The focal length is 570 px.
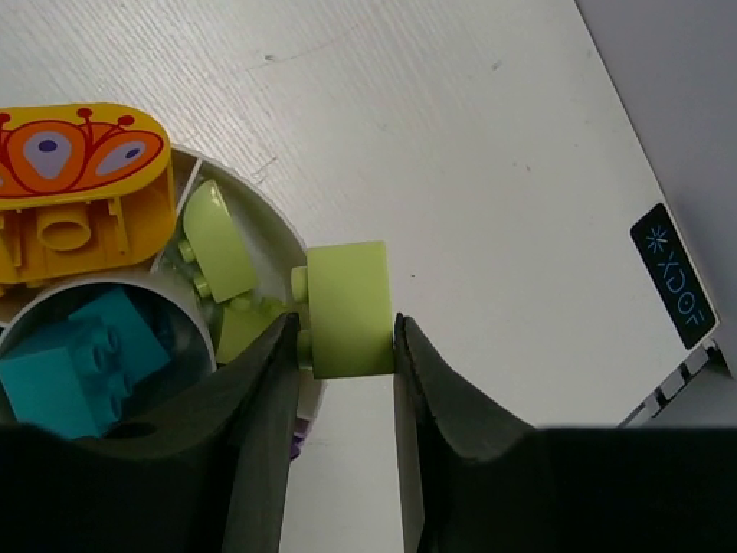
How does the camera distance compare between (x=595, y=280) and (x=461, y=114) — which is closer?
(x=461, y=114)

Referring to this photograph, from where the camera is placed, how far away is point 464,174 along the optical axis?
32.6 cm

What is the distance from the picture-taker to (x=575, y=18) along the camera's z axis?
336mm

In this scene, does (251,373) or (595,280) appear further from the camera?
(595,280)

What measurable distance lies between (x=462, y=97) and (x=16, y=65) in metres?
0.222

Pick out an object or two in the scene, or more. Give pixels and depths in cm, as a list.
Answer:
- pale yellow-green brick (350, 300): 13.8 cm

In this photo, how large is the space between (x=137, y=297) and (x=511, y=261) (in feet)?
0.743

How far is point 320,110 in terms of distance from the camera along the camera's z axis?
29.2 centimetres

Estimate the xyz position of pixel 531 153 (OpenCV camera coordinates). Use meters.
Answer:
(0.099, -0.075, 0.339)

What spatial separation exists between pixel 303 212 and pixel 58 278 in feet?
0.477

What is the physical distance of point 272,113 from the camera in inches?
11.20

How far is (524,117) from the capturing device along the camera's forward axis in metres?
0.334

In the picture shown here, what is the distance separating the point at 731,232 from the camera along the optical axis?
0.359m

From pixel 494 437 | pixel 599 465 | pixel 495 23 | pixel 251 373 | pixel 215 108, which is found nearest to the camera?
pixel 599 465

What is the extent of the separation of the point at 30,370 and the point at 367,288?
0.097 meters

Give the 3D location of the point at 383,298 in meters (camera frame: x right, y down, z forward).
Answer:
(0.004, 0.005, 0.138)

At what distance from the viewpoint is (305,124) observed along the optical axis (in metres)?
0.291

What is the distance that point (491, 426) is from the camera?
78 millimetres
